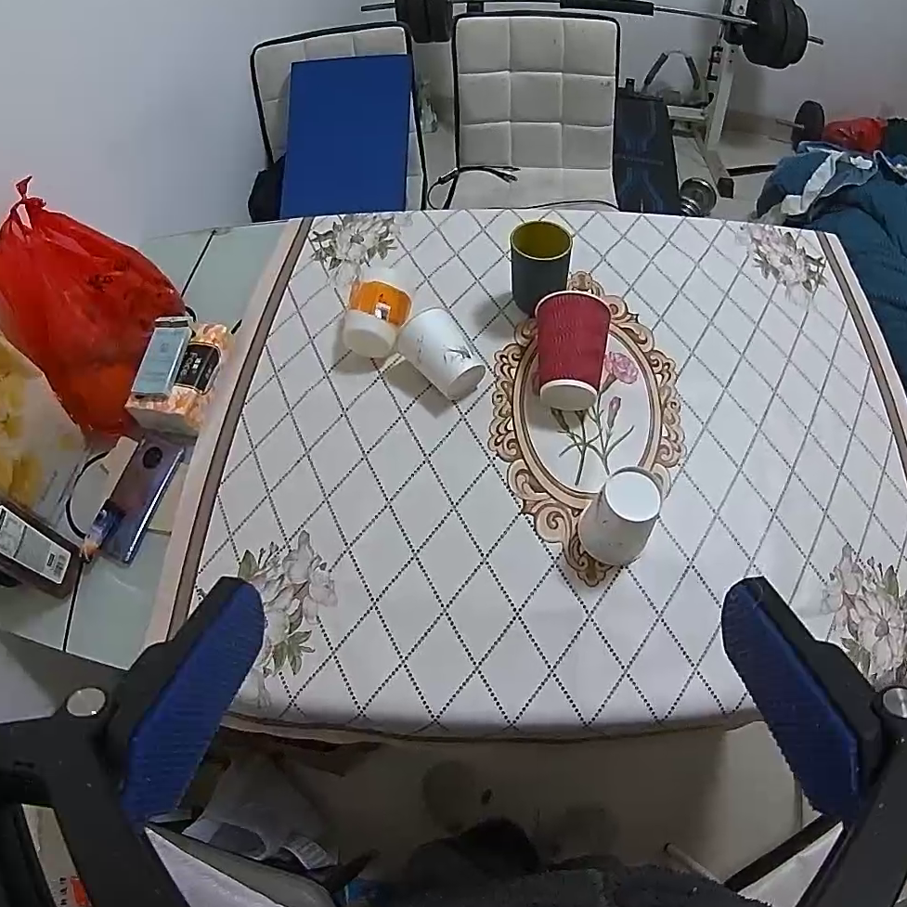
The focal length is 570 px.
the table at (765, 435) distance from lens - 0.619 m
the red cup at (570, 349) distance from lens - 0.606 m
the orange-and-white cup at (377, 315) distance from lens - 0.647 m
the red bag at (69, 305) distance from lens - 0.557 m
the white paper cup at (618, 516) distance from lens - 0.481 m
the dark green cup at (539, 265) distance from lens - 0.638 m
